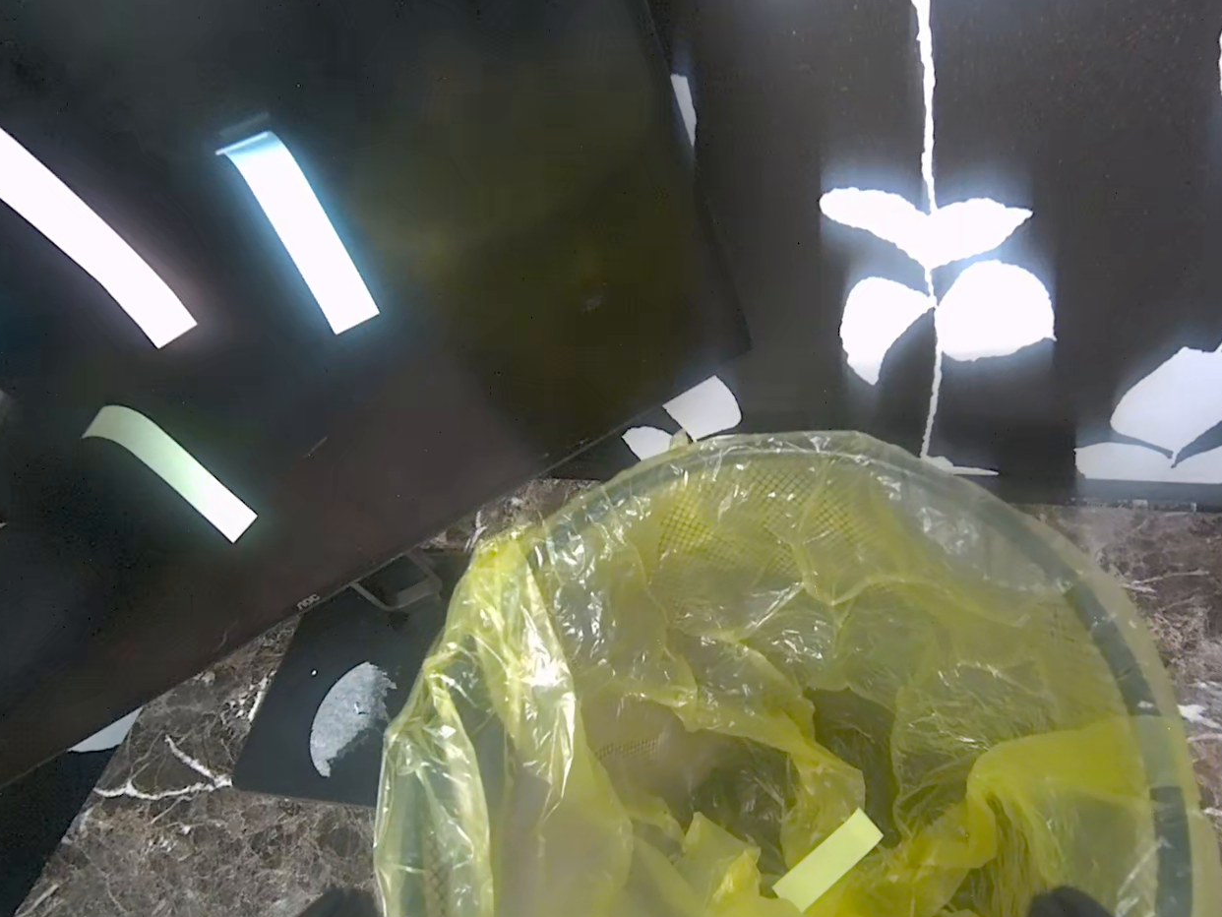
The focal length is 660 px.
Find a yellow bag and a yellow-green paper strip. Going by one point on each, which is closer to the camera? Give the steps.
Yellow bag: pixel (783, 634), depth ≈ 35.2 cm
Yellow-green paper strip: pixel (121, 424), depth ≈ 29.0 cm
Depths: 29.0 < 35.2
Closer to the camera: yellow-green paper strip
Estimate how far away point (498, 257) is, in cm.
29.9
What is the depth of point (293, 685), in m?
0.59
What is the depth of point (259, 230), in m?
0.26
